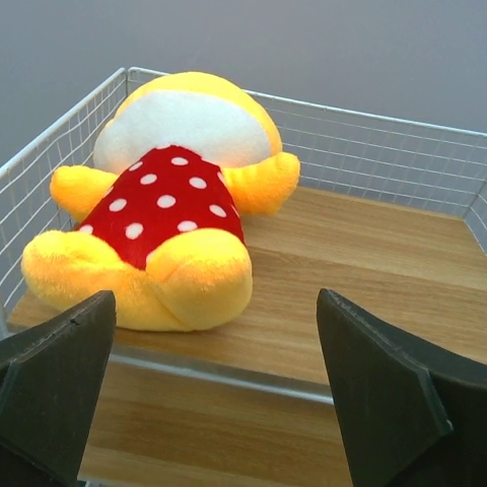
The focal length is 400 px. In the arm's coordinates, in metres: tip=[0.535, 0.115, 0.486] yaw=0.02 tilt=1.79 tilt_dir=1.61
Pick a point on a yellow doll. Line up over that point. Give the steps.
Yellow doll: pixel (189, 156)
Spot straight below the gripper: (215, 299)
Gap right in the picture ≈ -0.016 m
Gap up in the picture ≈ 0.085 m
Picture right, in the arm's axes = (cos(yaw), sin(yaw)) = (cos(0.02), sin(0.02)) = (1.000, 0.020)
Picture up, in the arm's axes = (-sin(yaw), cos(yaw)) = (-0.020, 1.000)
Move = gap right * picture right + gap up * picture up = -0.016 * (1.000, 0.020) + 0.085 * (-0.020, 1.000) = (-0.018, 0.085) m
New position = tip + move = (0.535, 0.115) + (-0.018, 0.085) = (0.517, 0.200) m
Distance to move = sqrt((-0.018)^2 + 0.085^2) = 0.087 m
Already lined up (within 0.02 m)? 0.087 >= 0.02, so no
